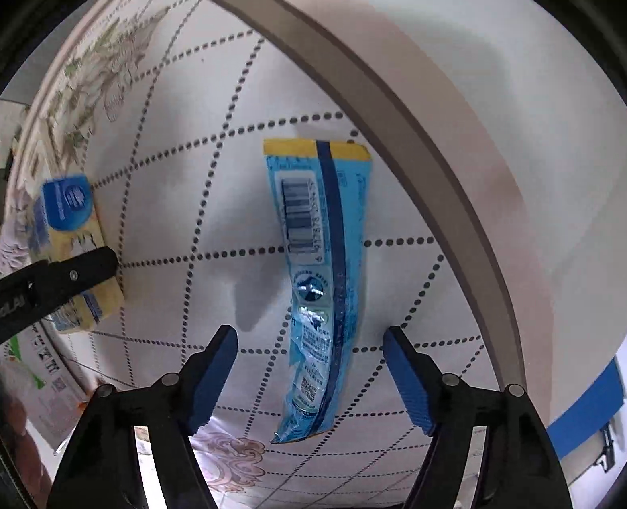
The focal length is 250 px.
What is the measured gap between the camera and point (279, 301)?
127 millimetres

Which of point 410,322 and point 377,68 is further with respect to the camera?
point 410,322

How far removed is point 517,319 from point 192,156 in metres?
0.218

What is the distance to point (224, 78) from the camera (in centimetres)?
9.8

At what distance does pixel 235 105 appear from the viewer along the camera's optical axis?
4.02 inches

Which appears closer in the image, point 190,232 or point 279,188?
point 279,188

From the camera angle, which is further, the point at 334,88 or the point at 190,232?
the point at 190,232

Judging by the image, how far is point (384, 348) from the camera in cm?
12.4

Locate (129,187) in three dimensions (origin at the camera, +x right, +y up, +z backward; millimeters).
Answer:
(-112, 43, -117)

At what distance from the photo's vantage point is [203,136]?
10.7 cm

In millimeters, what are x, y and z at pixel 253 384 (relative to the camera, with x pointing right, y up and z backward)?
(-40, -87, -146)

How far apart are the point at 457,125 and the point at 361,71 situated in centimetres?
5.3

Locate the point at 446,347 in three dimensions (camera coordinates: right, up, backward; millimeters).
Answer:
(81, -55, -127)

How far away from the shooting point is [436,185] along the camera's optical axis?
0.344ft

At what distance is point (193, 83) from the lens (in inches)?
3.90

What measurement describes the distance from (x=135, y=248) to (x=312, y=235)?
115 mm

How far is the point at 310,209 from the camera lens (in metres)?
0.098

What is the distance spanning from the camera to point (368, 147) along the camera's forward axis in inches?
4.07

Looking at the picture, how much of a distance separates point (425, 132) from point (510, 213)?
0.065 meters

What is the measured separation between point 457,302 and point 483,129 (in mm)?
95

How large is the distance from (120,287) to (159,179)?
86 mm
